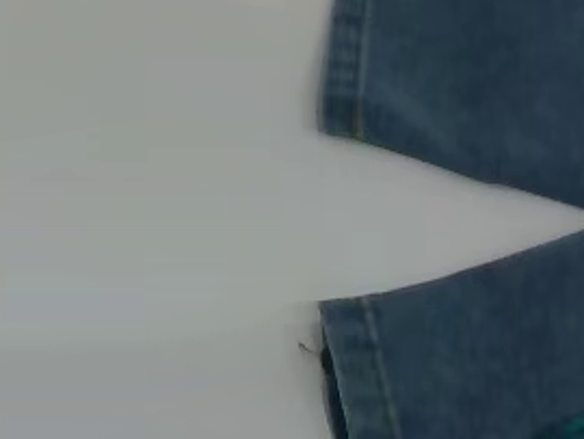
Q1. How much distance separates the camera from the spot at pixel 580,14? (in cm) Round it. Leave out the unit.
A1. 62

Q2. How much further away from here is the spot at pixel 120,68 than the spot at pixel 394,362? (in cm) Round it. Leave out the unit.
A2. 9

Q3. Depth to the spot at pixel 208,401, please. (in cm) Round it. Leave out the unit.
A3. 48

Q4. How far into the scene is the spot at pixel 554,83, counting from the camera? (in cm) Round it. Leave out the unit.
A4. 59

